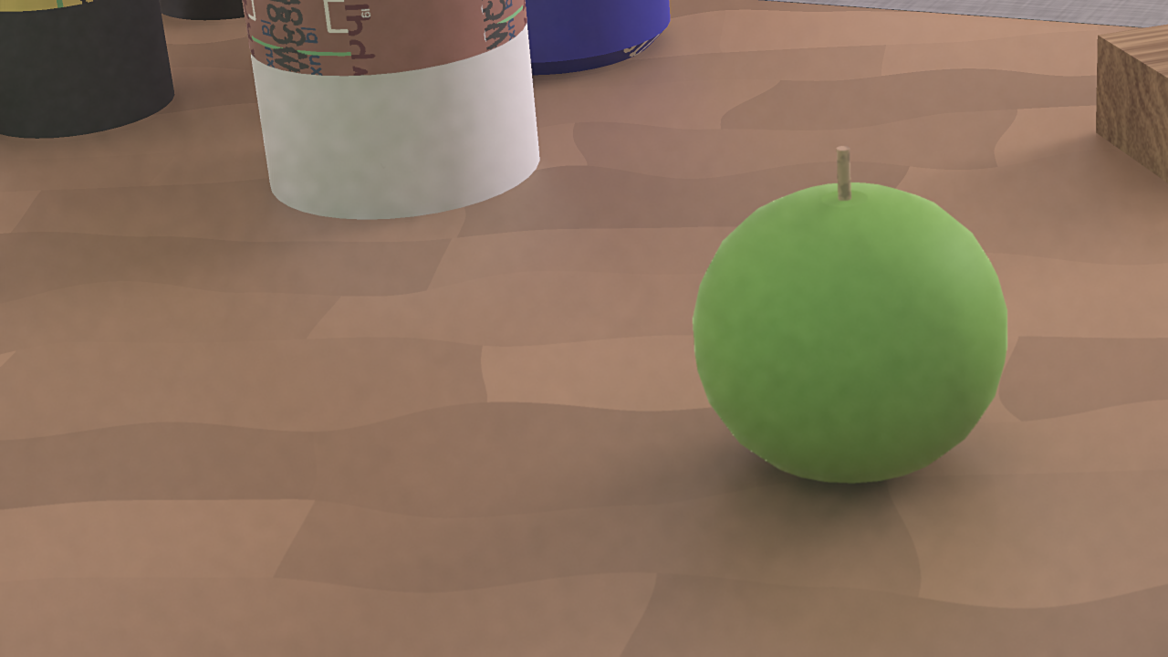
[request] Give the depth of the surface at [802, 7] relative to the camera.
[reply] About 72.1 centimetres
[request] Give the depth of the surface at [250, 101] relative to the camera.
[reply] About 67.7 centimetres
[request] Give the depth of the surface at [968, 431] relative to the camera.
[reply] About 41.5 centimetres
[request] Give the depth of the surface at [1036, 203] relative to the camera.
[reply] About 55.0 centimetres
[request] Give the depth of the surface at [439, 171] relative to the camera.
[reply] About 57.3 centimetres
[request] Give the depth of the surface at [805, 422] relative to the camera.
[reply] About 40.1 centimetres
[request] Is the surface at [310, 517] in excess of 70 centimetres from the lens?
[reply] No
